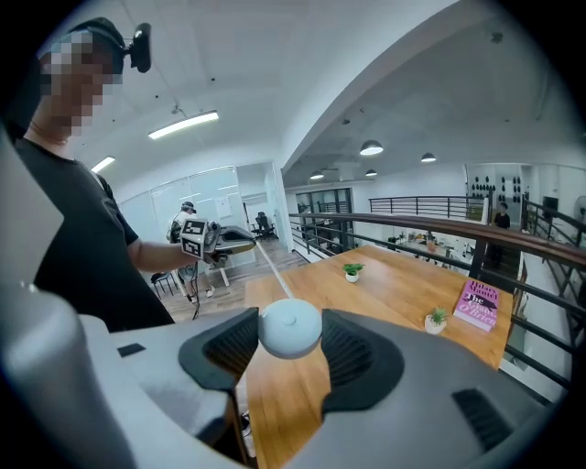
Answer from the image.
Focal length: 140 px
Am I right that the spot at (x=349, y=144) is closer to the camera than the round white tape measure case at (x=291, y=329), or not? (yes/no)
no

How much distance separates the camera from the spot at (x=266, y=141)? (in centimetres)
roughly 290.2 cm

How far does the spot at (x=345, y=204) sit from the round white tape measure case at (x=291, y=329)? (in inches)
roughly 313.1 in

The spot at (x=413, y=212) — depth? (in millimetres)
roughly 5217 mm

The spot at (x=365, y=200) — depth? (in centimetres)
roughly 727.2 cm

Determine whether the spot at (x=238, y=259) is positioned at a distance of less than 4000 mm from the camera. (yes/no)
yes

